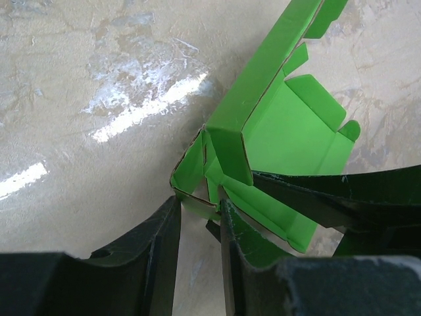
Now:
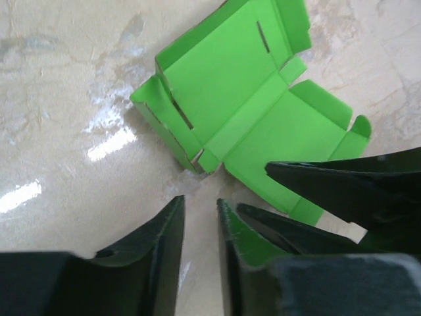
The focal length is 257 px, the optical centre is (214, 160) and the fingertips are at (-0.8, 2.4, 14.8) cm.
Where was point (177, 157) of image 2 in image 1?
[187, 142]
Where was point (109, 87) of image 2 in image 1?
[112, 61]
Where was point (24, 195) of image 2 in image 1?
[16, 184]
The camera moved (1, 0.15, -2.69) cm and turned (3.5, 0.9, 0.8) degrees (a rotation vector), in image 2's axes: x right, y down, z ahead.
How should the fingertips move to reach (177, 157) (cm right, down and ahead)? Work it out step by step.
Same point in image 1: (187, 142)
Lens distortion: small
With the camera's turn undone = (187, 142) rotated by (-3.5, -0.9, -0.8) degrees = (183, 158)
Shift in x = 183 − 177 = 6 px, too small to triangulate
Depth by eye ≈ 22.5 cm
Right of the camera = (x − centre x) × depth / focal length = (177 − 214) × 22.5 / 257 = -3.2 cm
Down from the camera = (y − centre y) × depth / focal length = (157 − 160) × 22.5 / 257 = -0.3 cm
From the fingertips = (right, down, depth) − fingertips = (-3.2, -0.3, 22.5) − (-0.8, 2.4, 14.8) = (-2.4, -2.7, 7.7) cm
Between the fingers? no
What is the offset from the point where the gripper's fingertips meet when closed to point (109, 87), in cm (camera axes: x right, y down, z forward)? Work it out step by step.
Same point in image 1: (112, 61)
Lens distortion: small
With the camera's turn undone = (112, 61) rotated by (-3.5, -0.9, -0.8) degrees = (108, 79)
Shift in y = 79 − 87 = -8 px, too small to triangulate
Depth by eye ≈ 21.7 cm
Right of the camera = (x − centre x) × depth / focal length = (109 − 214) × 21.7 / 257 = -8.9 cm
Down from the camera = (y − centre y) × depth / focal length = (87 − 160) × 21.7 / 257 = -6.2 cm
From the fingertips = (right, down, depth) − fingertips = (-8.9, -6.2, 21.7) − (-0.8, 2.4, 14.8) = (-8.1, -8.6, 6.9) cm
Between the fingers? no
